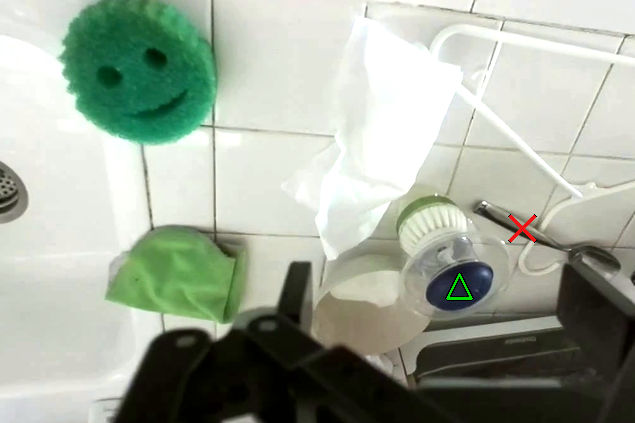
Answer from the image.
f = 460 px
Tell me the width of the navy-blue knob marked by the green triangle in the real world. I'd say 5.7 cm.
